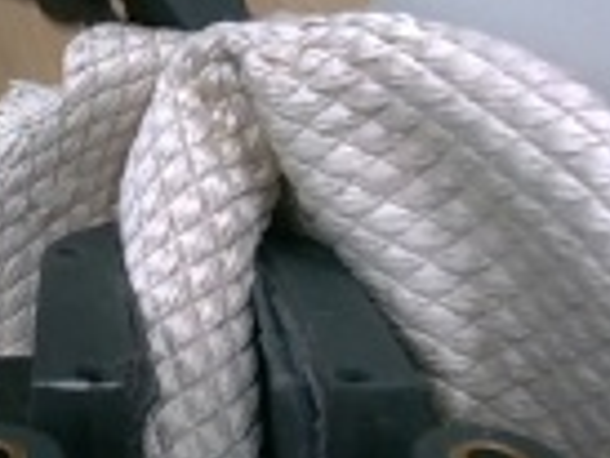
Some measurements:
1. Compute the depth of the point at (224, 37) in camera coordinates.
Its depth is about 3.7 in.
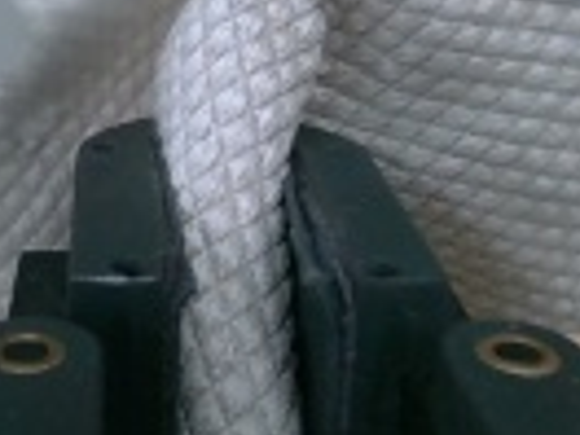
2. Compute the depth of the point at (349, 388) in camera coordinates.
Its depth is about 3.0 in.
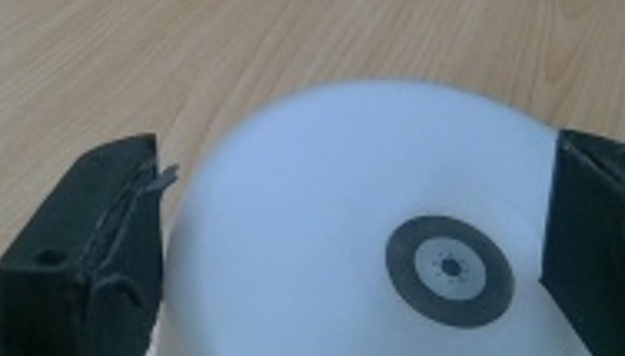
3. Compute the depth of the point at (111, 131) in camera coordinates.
Its depth is about 10.6 in.
